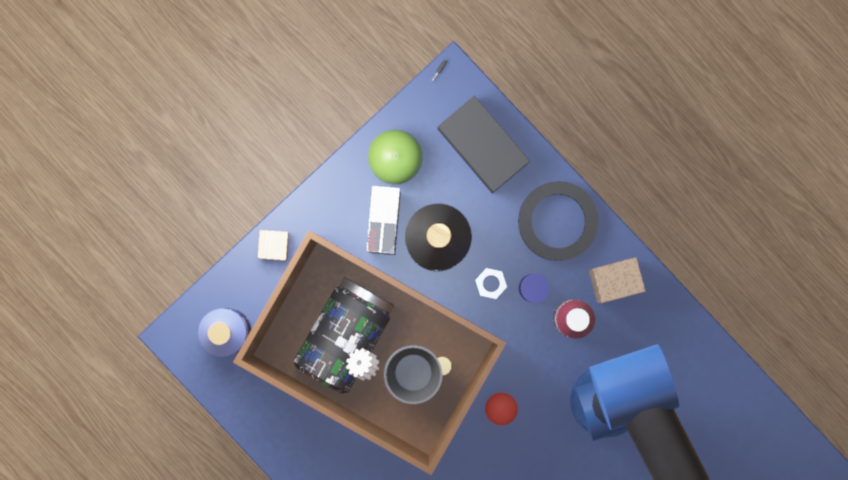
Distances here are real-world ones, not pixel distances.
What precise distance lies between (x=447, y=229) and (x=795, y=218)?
1.09m

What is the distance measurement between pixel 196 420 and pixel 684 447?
141.6 centimetres

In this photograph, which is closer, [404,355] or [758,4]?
[404,355]

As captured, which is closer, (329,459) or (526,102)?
(329,459)

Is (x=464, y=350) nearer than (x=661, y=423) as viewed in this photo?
No

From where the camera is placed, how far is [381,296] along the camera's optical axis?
10.745 ft

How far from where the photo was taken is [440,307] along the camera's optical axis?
3.06m

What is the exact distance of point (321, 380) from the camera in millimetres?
3187

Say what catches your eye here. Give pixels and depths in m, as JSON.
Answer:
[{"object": "nut", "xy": [498, 290], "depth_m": 3.258}, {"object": "cube", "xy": [273, 245], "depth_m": 3.241}]

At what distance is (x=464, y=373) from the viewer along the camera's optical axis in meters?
3.27

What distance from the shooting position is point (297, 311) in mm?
3275

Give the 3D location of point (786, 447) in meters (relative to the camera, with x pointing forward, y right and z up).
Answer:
(3.273, 0.511, -0.292)

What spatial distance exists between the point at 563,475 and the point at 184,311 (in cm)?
58.2

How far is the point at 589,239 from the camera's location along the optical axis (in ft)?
10.68

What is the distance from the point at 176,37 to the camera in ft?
12.78

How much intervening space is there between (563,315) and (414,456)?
28.5cm

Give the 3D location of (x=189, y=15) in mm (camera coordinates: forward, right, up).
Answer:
(3896, -393, 376)

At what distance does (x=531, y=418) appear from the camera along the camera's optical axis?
327.5 centimetres
